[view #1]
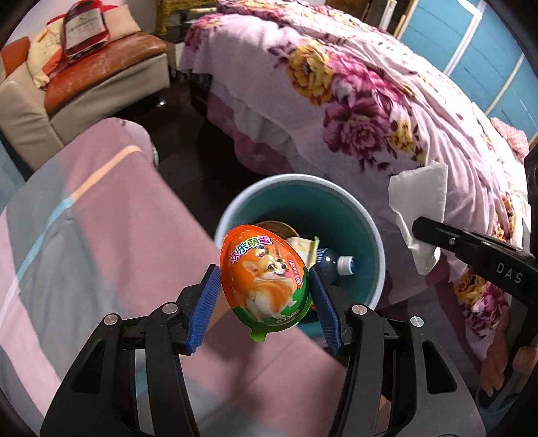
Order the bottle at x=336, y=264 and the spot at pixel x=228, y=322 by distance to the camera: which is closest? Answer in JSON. {"value": "spot at pixel x=228, y=322"}
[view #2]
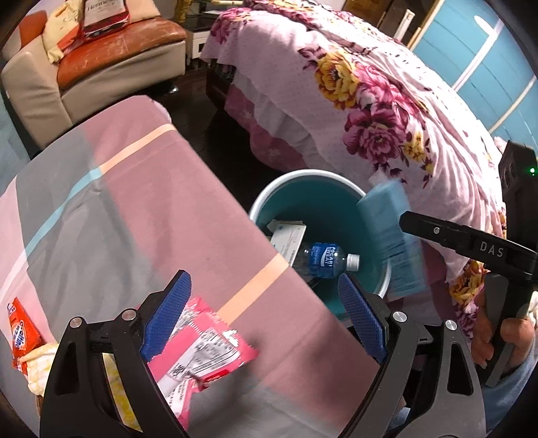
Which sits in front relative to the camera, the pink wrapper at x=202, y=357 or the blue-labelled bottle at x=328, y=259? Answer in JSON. {"value": "pink wrapper"}
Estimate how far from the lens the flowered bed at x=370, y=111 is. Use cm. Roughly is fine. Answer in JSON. {"value_cm": 29}
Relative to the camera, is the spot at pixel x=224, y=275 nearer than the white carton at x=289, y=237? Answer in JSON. {"value": true}
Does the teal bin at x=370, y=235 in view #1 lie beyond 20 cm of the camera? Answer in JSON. {"value": true}
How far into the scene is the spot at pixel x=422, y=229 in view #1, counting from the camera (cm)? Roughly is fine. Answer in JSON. {"value_cm": 13}
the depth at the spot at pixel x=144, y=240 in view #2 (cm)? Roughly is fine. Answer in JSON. {"value_cm": 17}
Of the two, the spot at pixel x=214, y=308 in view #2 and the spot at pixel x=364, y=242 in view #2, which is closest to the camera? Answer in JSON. {"value": "spot at pixel x=214, y=308 in view #2"}
